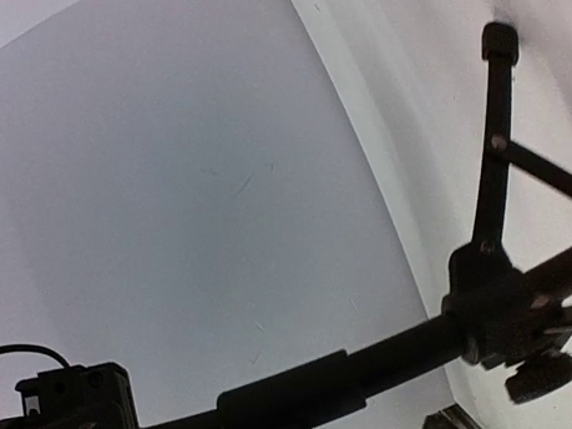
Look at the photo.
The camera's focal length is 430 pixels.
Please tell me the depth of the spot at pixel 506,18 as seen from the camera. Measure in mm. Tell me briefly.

The spot at pixel 506,18 lies at roughly 161 mm from the camera.

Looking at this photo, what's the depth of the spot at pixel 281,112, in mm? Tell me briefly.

In camera coordinates, the spot at pixel 281,112 has a depth of 532 mm.

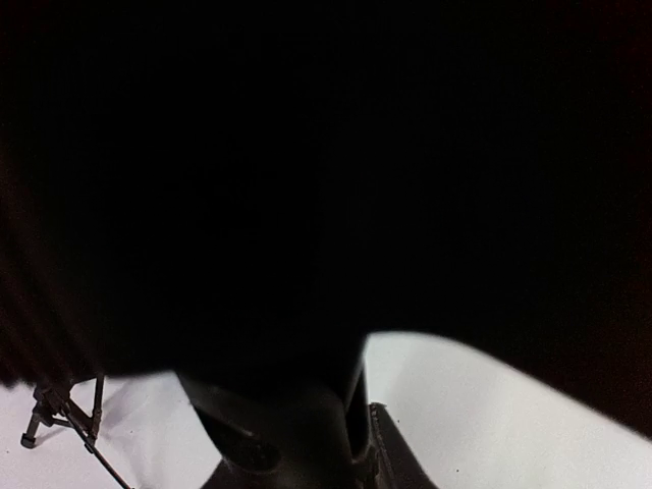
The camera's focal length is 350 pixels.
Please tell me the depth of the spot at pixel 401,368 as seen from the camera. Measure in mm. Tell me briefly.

The spot at pixel 401,368 lies at roughly 309 mm from the camera.

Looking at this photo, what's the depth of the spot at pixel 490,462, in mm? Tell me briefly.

In camera coordinates, the spot at pixel 490,462 has a depth of 214 mm.

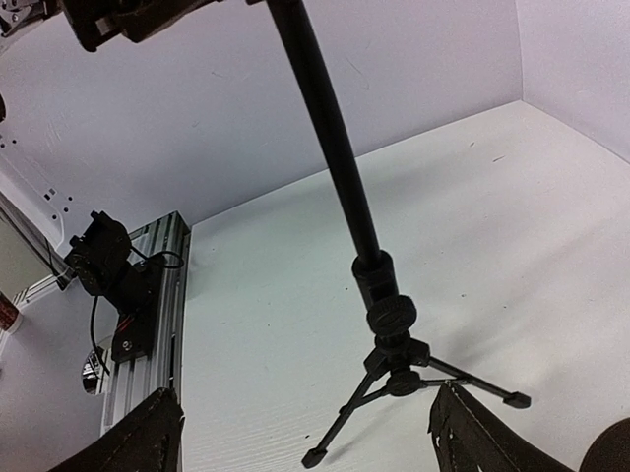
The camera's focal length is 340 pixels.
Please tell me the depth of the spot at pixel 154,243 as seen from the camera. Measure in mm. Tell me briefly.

The spot at pixel 154,243 lies at roughly 562 mm from the camera.

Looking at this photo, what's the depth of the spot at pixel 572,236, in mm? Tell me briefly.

In camera coordinates, the spot at pixel 572,236 has a depth of 316 mm.

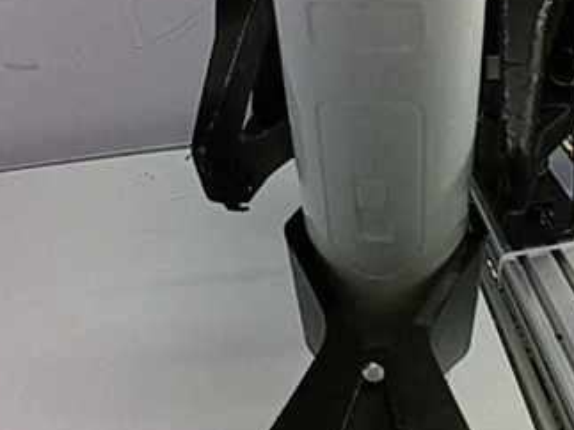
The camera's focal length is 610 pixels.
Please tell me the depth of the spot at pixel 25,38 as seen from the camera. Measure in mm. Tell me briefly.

The spot at pixel 25,38 lies at roughly 624 mm from the camera.

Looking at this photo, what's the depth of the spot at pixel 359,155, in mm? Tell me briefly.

In camera coordinates, the spot at pixel 359,155 has a depth of 102 mm.

